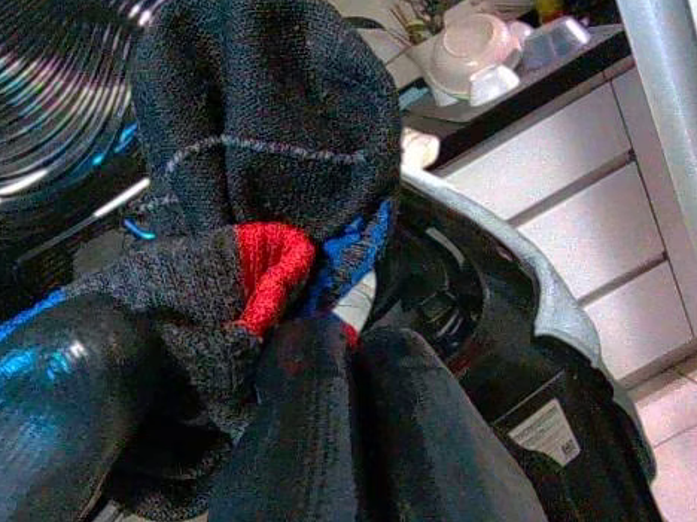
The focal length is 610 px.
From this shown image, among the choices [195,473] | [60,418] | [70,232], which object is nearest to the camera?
[60,418]

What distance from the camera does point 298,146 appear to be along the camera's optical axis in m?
0.107

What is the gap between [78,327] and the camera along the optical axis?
76 mm

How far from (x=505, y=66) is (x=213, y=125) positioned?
0.993m

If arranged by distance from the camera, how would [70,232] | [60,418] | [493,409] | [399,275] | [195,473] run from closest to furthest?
[60,418] < [195,473] < [493,409] < [399,275] < [70,232]

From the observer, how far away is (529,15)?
121.8cm

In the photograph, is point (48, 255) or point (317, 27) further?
point (48, 255)

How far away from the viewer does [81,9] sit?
60.0 cm

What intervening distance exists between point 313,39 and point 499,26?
1038 millimetres

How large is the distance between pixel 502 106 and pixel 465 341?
0.692 meters

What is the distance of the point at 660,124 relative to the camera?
0.293 metres

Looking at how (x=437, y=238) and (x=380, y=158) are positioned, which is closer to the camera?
(x=380, y=158)

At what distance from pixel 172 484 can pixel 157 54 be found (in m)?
0.075

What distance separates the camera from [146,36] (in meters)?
0.107

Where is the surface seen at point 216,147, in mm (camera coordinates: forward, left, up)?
(106, 24, 20)

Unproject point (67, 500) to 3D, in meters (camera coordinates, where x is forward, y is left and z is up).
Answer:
(0.068, 0.034, -0.029)

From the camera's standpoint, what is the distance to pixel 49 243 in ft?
1.952

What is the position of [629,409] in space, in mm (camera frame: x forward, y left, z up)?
(411, -188, -100)

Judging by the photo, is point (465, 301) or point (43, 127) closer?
point (465, 301)

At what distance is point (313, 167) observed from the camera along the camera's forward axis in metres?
0.108

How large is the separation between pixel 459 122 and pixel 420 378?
3.164 feet

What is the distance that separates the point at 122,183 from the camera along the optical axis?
602 mm

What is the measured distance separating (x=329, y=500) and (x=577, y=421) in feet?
1.201
